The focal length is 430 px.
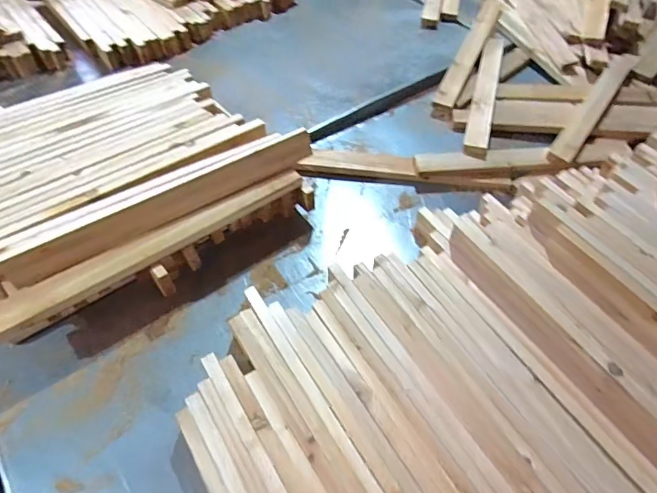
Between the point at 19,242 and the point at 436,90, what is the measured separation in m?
0.887

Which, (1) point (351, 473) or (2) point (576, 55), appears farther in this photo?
(2) point (576, 55)

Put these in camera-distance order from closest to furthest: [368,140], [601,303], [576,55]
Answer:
1. [601,303]
2. [368,140]
3. [576,55]

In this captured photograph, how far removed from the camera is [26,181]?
720mm

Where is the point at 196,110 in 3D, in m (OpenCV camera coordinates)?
(-0.249, -0.260, 0.841)

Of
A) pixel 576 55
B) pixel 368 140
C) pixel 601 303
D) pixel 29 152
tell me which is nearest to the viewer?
pixel 601 303

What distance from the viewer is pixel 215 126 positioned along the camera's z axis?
2.639 ft

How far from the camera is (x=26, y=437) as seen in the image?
23.29 inches

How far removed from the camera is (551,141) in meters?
0.897

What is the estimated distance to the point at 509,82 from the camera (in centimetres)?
109.3

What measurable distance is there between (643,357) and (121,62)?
125.2 cm

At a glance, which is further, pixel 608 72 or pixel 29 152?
pixel 608 72

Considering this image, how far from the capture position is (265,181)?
0.747 meters

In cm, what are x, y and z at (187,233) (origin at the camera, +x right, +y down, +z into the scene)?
(-22.0, -2.0, 69.6)

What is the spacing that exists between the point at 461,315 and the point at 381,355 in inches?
5.65

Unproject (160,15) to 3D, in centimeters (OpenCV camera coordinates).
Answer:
(-43.5, -60.2, 115.6)

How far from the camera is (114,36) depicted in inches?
43.38

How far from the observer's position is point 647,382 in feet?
1.720

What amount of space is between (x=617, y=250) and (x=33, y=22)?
4.629ft

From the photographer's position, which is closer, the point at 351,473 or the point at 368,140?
the point at 351,473

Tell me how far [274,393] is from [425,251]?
341mm

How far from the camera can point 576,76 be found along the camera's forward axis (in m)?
1.046

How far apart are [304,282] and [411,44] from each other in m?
0.845
